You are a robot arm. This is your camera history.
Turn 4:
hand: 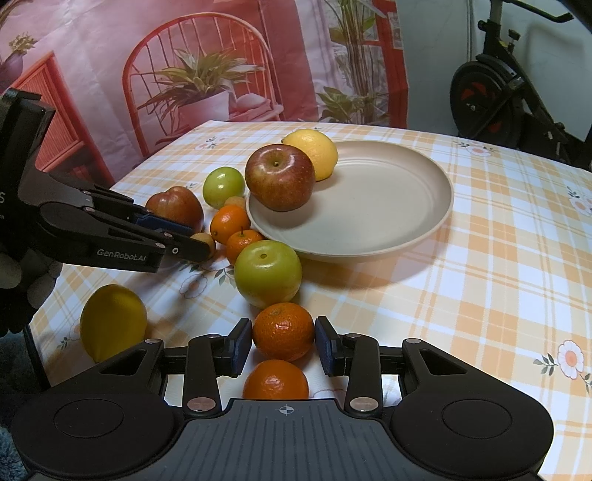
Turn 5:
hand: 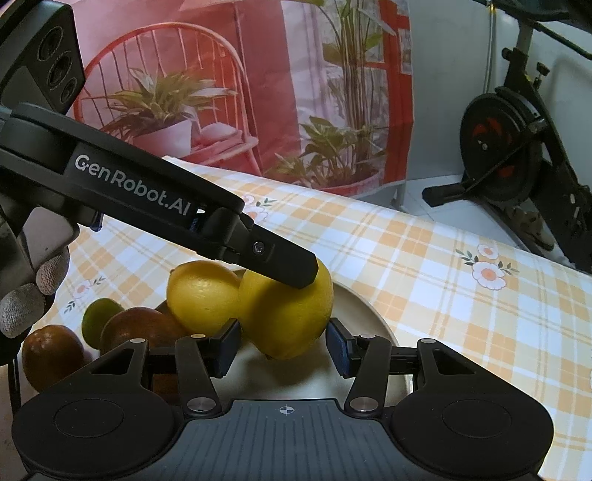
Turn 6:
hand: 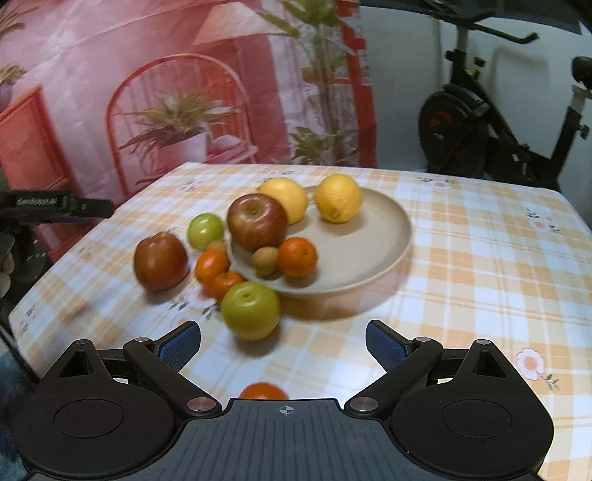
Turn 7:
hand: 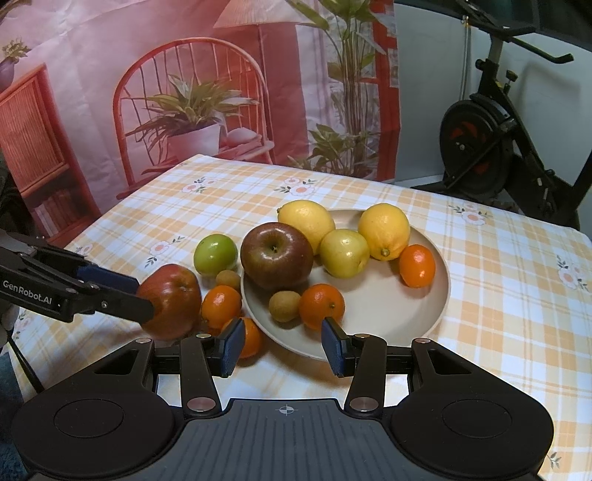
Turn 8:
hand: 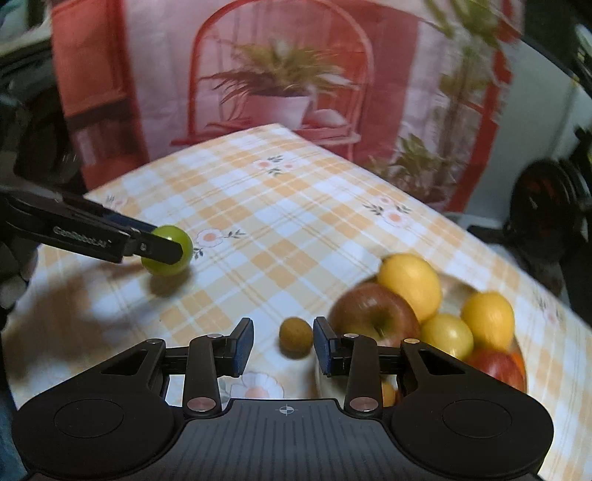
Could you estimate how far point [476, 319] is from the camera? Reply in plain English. 17.6 centimeters or so.
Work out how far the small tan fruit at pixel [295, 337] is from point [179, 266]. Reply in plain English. Roughly 11.3 centimeters.
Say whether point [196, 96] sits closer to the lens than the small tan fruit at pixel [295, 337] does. nope
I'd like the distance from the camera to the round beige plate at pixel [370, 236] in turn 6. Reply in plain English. That's 29.0 centimeters.
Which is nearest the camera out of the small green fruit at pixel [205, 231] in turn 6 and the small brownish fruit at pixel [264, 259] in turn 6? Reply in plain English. The small brownish fruit sits closer.
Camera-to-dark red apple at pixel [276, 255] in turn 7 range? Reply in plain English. Estimated at 22.7 centimeters.
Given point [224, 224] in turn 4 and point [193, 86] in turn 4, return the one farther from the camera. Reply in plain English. Point [193, 86] in turn 4 is deeper.
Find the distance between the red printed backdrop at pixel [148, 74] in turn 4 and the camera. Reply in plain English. Approximately 51.9 centimeters.
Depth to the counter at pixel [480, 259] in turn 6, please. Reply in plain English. 23.5 centimeters from the camera.
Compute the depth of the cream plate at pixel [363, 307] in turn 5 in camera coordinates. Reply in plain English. Roughly 17.7 centimeters from the viewpoint.
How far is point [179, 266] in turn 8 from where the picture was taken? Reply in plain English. It's roughly 22.3 centimeters from the lens.
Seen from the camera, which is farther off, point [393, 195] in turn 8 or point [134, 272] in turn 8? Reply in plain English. Point [393, 195] in turn 8 lies farther out.
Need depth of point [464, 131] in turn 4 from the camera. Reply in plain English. It's roughly 105.6 centimeters from the lens.
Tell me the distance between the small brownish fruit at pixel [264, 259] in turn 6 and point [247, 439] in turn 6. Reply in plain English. roughly 21.9 centimeters
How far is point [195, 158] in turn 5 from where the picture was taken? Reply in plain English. It's roughly 60.2 centimeters from the lens.
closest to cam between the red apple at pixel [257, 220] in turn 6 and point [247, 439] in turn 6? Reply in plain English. Point [247, 439] in turn 6, it seems.
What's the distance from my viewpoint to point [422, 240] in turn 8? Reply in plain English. It's about 30.7 centimeters away.
